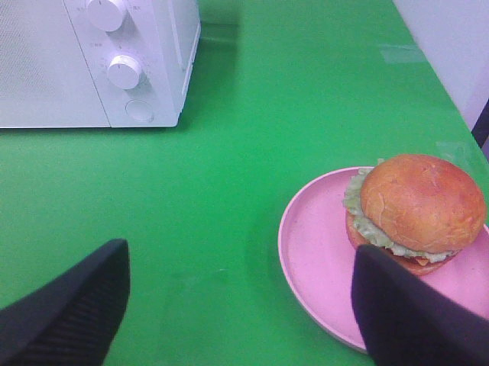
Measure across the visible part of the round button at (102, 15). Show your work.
Real span ≈ 3.8 cm
Edge pixels: (87, 15), (125, 15)
Span in pixels = 125 − 87 = 38 px
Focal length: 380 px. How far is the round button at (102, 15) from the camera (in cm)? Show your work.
Distance from the camera = focal length × real span ÷ span in pixels = 380 × 3.8 ÷ 38 = 38.0 cm
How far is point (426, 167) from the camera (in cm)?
33.8
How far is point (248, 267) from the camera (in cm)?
39.2
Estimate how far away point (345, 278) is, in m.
0.38
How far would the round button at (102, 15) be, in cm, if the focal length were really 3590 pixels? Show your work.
Distance from the camera = focal length × real span ÷ span in pixels = 3590 × 3.8 ÷ 38 = 359.0 cm
